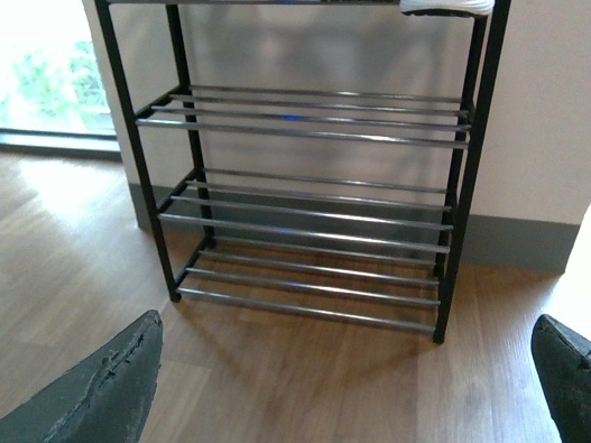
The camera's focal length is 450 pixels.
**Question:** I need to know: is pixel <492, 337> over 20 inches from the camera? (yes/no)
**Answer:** yes

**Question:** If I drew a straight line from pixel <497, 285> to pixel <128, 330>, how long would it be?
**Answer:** 36.2 inches

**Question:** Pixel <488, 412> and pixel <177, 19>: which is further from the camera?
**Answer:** pixel <177, 19>

